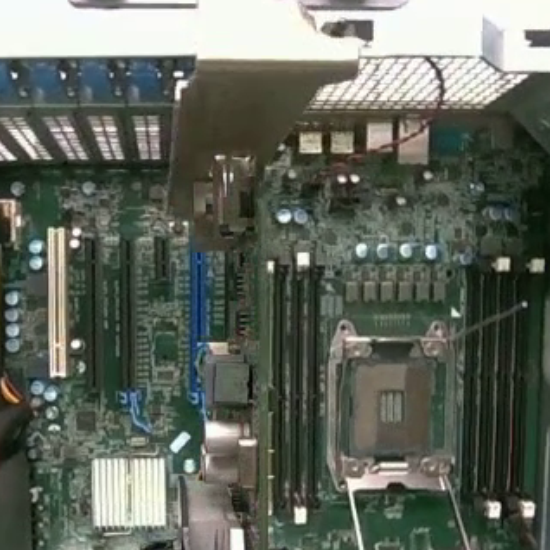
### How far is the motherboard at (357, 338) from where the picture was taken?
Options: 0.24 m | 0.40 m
0.40 m

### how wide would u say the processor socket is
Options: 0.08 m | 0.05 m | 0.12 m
0.08 m

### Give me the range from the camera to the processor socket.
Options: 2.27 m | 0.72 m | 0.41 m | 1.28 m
0.41 m

